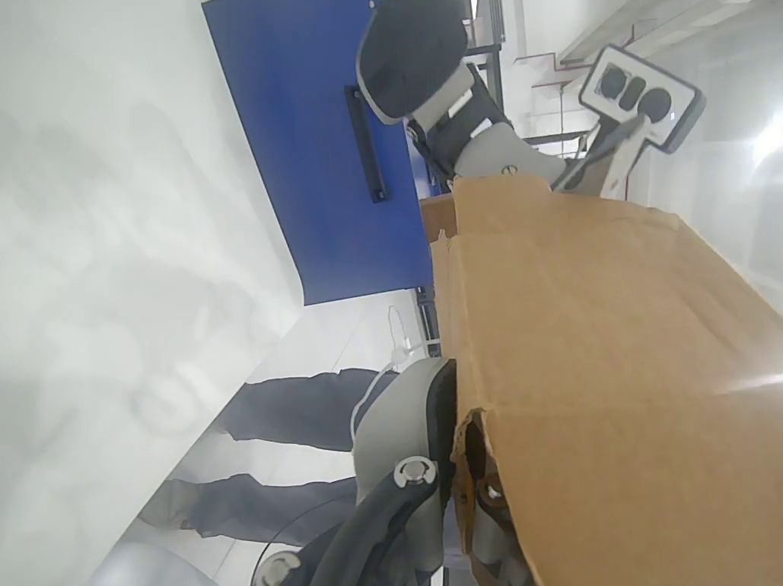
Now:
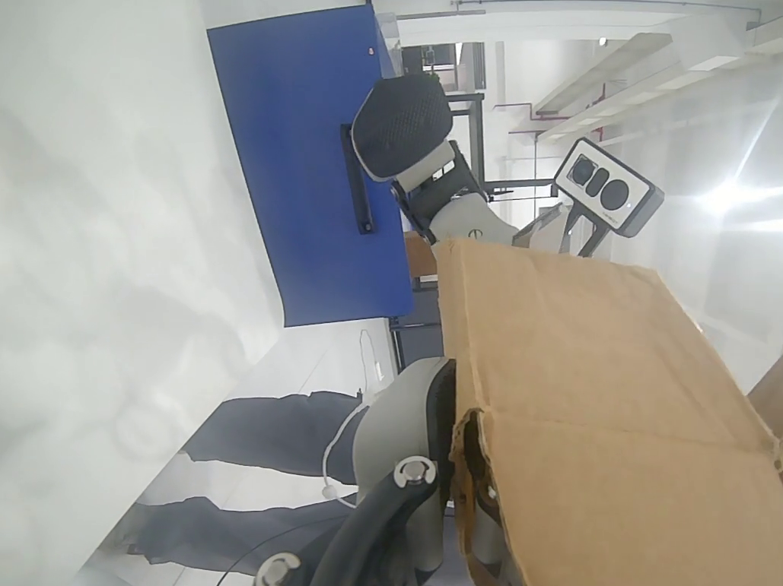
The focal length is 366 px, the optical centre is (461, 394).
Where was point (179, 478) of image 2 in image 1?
[222, 456]
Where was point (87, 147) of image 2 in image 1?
[85, 132]
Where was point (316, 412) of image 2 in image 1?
[346, 389]
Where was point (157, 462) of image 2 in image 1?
[183, 442]
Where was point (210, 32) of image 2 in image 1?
[205, 5]
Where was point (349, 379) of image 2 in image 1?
[380, 355]
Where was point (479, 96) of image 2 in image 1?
[497, 46]
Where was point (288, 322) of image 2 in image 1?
[308, 299]
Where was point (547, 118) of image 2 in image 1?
[572, 67]
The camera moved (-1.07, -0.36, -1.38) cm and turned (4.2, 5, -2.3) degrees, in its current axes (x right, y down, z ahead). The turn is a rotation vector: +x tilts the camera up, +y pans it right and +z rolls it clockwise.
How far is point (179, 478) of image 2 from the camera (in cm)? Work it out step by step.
In image 1: (222, 456)
Lens distortion: too large to triangulate
Estimated depth ≈ 106.2 cm
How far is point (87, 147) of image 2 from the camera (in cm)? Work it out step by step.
In image 1: (85, 132)
Lens distortion: too large to triangulate
Estimated depth ≈ 22.2 cm
